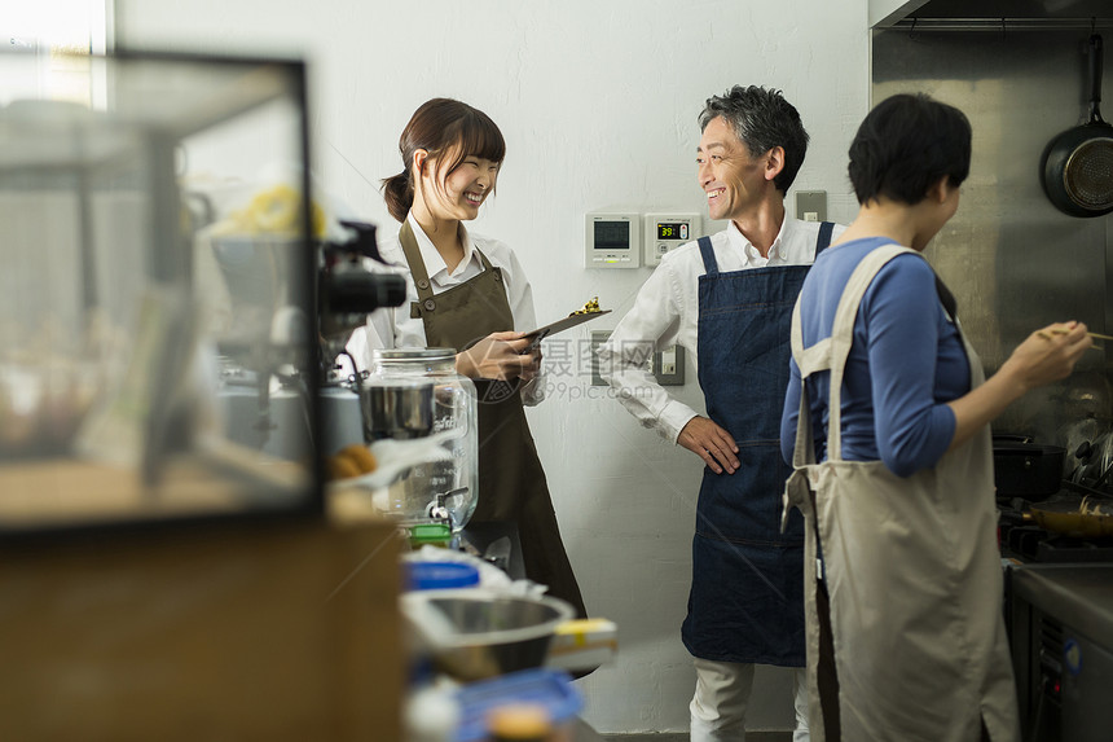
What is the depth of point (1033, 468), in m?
1.97
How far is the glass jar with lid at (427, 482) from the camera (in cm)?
140.8
